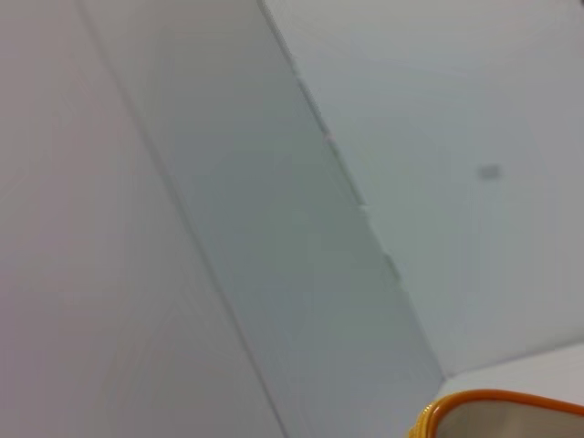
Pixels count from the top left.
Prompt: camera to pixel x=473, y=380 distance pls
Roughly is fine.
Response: 83 centimeters

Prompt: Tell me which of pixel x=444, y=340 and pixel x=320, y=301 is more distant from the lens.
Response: pixel x=444, y=340

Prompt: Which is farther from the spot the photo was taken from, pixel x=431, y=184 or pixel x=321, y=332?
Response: pixel x=431, y=184

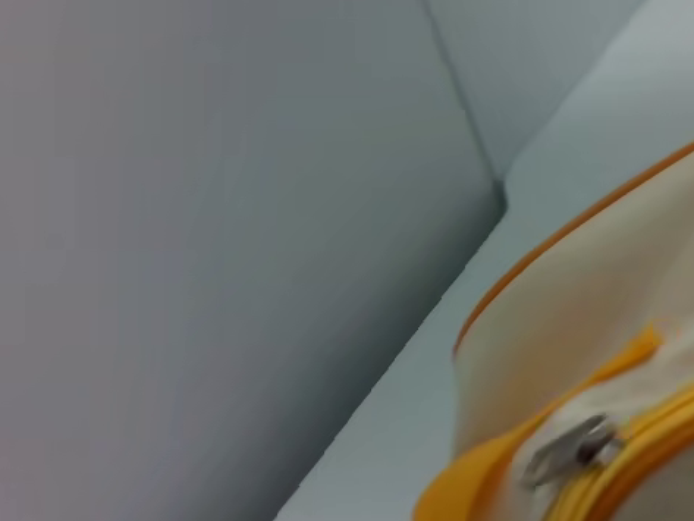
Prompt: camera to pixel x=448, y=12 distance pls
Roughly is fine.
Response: 53 centimeters

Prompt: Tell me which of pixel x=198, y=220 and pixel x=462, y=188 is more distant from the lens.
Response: pixel x=462, y=188

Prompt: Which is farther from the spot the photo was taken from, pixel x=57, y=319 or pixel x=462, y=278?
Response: pixel x=462, y=278

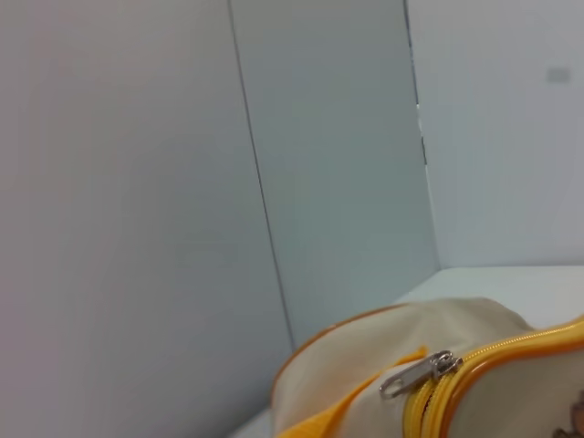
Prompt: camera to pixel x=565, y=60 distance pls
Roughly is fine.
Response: 75 centimeters

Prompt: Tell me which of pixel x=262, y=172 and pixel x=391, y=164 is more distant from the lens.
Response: pixel x=391, y=164

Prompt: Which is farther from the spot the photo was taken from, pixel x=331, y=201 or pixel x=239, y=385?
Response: pixel x=331, y=201

